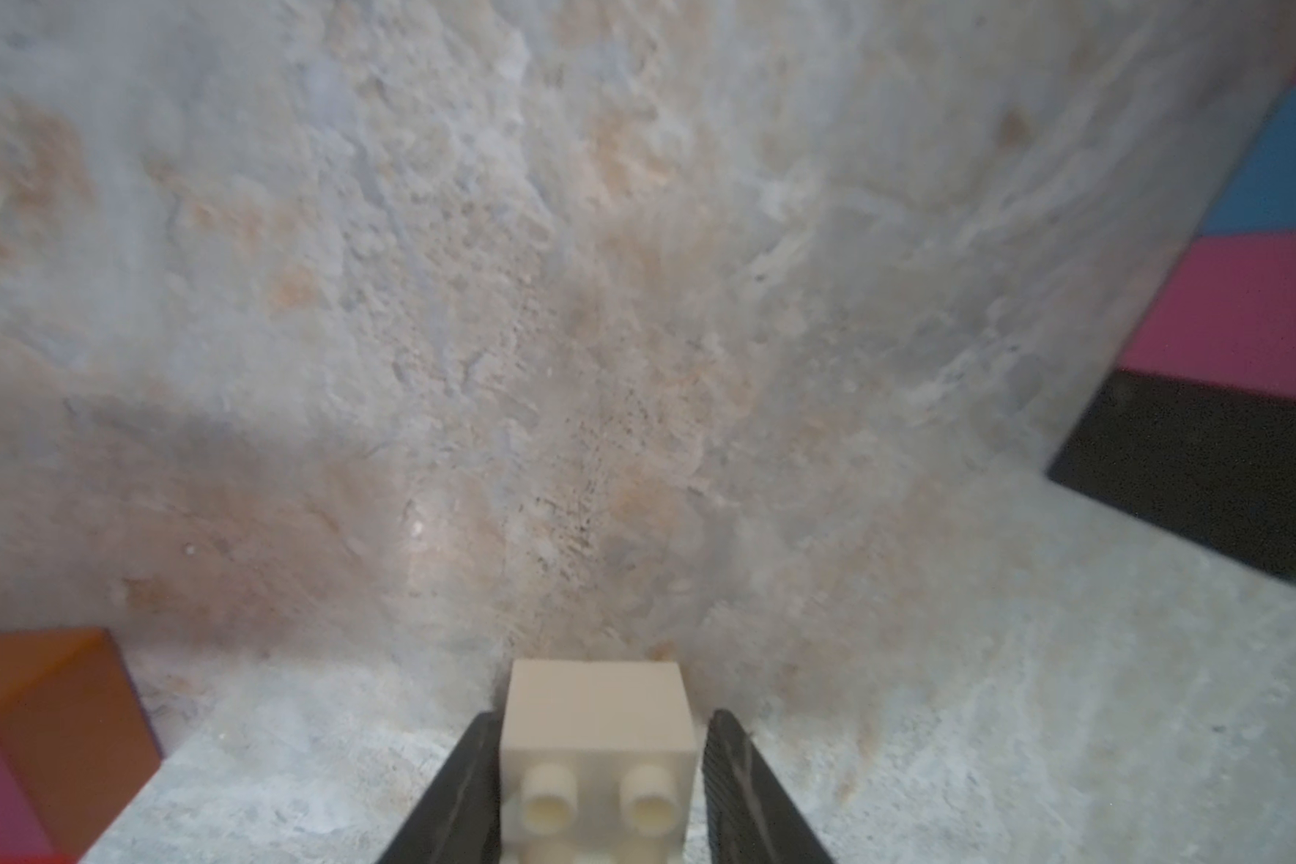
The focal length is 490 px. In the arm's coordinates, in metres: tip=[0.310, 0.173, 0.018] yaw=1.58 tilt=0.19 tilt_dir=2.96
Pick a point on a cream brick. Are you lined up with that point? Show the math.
Cream brick: at (598, 709)
Spot straight below the gripper: (604, 733)
Gap right in the image ≈ -0.002 m
Gap up in the image ≈ 0.011 m
Image right, in the arm's axes = (cos(yaw), sin(yaw)) = (cos(1.58), sin(1.58)) = (-0.009, 1.000)
Image up, in the arm's axes = (-sin(yaw), cos(yaw)) = (-1.000, -0.009)
Move = gap right · image right + gap up · image up = -0.002 · (-0.009, 1.000) + 0.011 · (-1.000, -0.009) = (-0.011, -0.002) m
Goal = tip + move = (0.310, 0.173) + (-0.011, -0.002) = (0.299, 0.171) m
Distance to move = √((-0.011)² + (-0.002)²) = 0.011 m
Lined up (within 0.02 m)? 0.011 < 0.02, so yes
